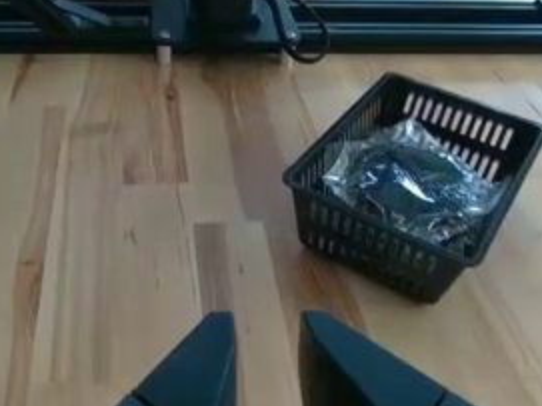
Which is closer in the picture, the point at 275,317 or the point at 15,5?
the point at 275,317

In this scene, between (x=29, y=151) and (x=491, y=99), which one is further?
(x=491, y=99)

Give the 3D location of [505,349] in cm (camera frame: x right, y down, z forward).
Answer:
(12.4, 7.8, 35.5)

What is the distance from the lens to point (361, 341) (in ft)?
0.302

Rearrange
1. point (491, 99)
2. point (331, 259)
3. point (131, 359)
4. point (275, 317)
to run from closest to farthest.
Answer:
point (131, 359) < point (275, 317) < point (331, 259) < point (491, 99)

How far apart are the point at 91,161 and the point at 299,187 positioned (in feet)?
0.528

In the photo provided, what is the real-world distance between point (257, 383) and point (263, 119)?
23.8 cm

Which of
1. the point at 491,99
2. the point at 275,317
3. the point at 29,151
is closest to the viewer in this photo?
the point at 275,317

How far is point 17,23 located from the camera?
0.549m

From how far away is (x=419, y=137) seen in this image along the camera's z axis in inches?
17.80

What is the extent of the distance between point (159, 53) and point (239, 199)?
184mm

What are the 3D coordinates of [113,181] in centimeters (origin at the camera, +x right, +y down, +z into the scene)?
(-10.6, -1.5, 42.7)

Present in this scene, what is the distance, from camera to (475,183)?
41.2 cm

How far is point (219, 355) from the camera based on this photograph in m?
0.085

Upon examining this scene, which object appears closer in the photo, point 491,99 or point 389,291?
point 389,291

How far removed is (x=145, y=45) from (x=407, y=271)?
12.61 inches

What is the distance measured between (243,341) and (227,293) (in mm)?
34

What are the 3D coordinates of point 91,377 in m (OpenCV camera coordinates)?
(-0.089, 0.086, 0.310)

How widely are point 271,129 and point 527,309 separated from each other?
218mm

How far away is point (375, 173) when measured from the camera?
0.405 m

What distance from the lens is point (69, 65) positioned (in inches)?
21.07

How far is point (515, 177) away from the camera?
386mm

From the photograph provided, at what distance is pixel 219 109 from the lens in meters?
0.507
